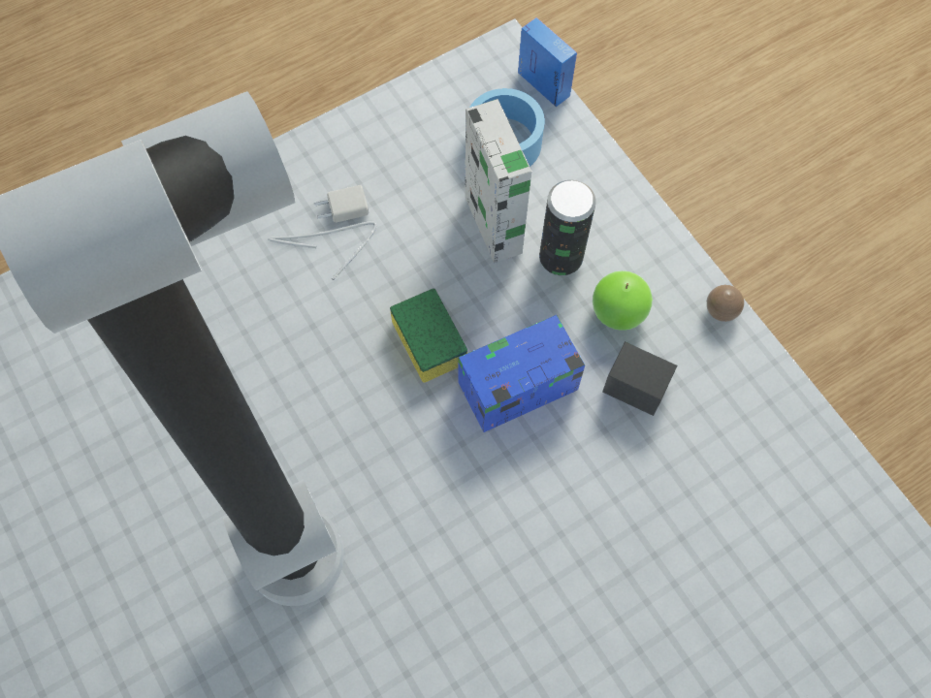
Question: From the camera's point of view, is the box at [546, 62] more than 300cm away?
Answer: no

Question: Tell me the distance from the viewpoint to the can at [566, 227]. [cm]
Answer: It's roughly 113.0cm from the lens.

Question: What distance is the surface at [125, 576] from the camera at, in cm?
Answer: Depth: 109.3cm.

Question: Report the depth value at the surface at [746, 83]. [cm]
Answer: It's 211.6cm away.

Question: How far from the camera would you say the surface at [39, 191] is, in cm?
Answer: Around 52.8cm.

